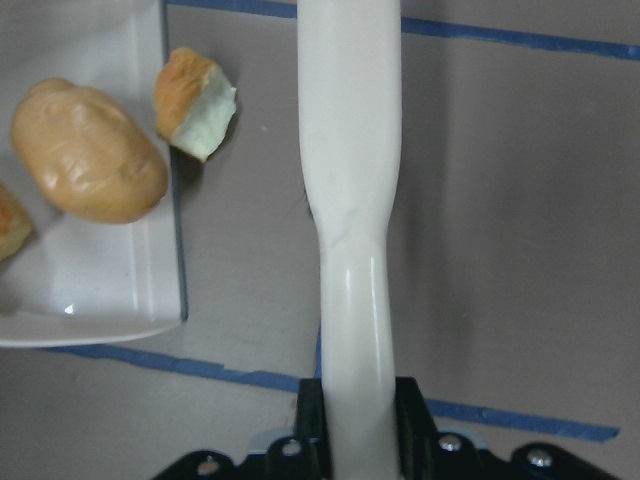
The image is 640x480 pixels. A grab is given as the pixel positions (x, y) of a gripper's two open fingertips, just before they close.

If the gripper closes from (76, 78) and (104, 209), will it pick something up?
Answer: No

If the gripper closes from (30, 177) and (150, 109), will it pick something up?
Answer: Yes

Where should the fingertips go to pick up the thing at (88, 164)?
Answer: [[40, 193], [149, 105]]

